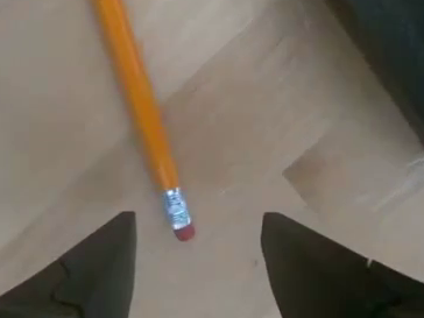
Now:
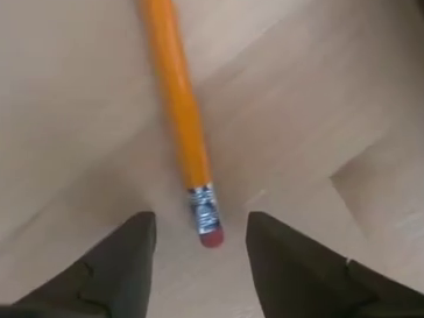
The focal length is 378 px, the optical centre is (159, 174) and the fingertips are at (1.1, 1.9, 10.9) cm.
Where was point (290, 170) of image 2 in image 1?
[247, 171]
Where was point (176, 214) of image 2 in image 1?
[152, 215]
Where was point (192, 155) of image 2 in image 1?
[161, 163]
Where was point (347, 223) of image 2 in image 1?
[302, 208]
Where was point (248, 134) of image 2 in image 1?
[208, 144]
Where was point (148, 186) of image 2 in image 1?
[127, 195]
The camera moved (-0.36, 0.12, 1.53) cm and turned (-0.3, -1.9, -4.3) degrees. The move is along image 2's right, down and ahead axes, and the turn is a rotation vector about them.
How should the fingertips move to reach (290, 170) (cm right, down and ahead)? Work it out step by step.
Same point in image 1: (247, 171)
Lens distortion: small
Corrected for the turn = (247, 171) rotated by (0.3, 1.9, 4.3) degrees = (260, 176)
Parallax in x = 260 - 290 = -30 px
Pixels from centre = 260 - 159 = 101 px
Depth = (focal length · move right - pixels from centre · move ahead) / parallax = (378 · (-0.36) - 101 · 1.53) / (-30) = (-136.08 - 154.53) / (-30) = -290.61 / (-30) = 9.7 cm
Right of the camera = (x - centre x) · depth / focal length = (290 - 159) · 9.7 / 378 = 3.4 cm
Down from the camera = (y - centre y) · depth / focal length = (170 - 174) · 9.7 / 378 = -0.1 cm
From the fingertips = (right, down, depth) - fingertips = (3.4, -0.1, 9.7) - (1.1, 1.9, 10.9) = (2.3, -2.0, -1.2) cm
Would the fingertips close on that exact spot? no
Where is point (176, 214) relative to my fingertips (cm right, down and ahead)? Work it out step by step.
Same point in image 1: (152, 215)
Lens distortion: small
Corrected for the turn = (152, 215) rotated by (0.3, 1.9, 4.3) degrees = (162, 213)
Parallax in x = 162 - 176 = -14 px
Pixels from centre = 162 - 159 = 3 px
Depth = (focal length · move right - pixels from centre · move ahead) / parallax = (378 · (-0.36) - 3 · 1.53) / (-14) = (-136.08 - 4.59) / (-14) = -140.67 / (-14) = 10.0 cm
Right of the camera = (x - centre x) · depth / focal length = (176 - 159) · 10.0 / 378 = 0.4 cm
Down from the camera = (y - centre y) · depth / focal length = (214 - 174) · 10.0 / 378 = 1.1 cm
From the fingertips = (right, down, depth) - fingertips = (0.4, 1.1, 10.0) - (1.1, 1.9, 10.9) = (-0.7, -0.8, -0.9) cm
Would the fingertips close on that exact spot? maybe
